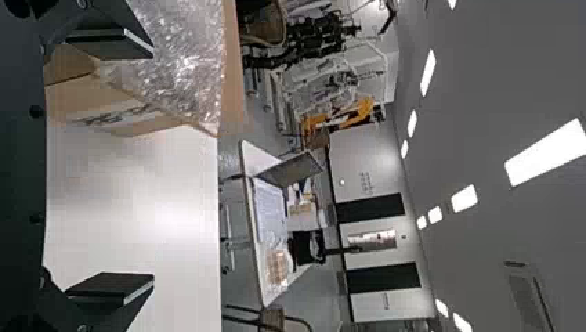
Estimate the camera's range to the surface at (454, 188). Round it. Answer in a sentence.
From where the picture was taken, the surface at (454, 188) is about 18 feet away.
Work out how far the surface at (343, 79) is from the camera's viewpoint. Round it. Answer in a sentence.
Along the camera's viewing axis, the surface at (343, 79) is 14 feet out.
From the camera, how far is the surface at (514, 118)? Round it. Answer in a sentence.
The surface at (514, 118) appears at a camera distance of 10 feet.
What distance separates the surface at (318, 271) from the camera? Round it. Answer in a sentence.
The estimated depth of the surface at (318, 271) from the camera is 21 feet.
what depth is the surface at (78, 166) at
Round it. Answer in a sentence.
In camera coordinates, the surface at (78, 166) has a depth of 1 foot.
Range to the surface at (542, 177)? Round it. Answer in a sentence.
The range from the camera to the surface at (542, 177) is 9 feet.
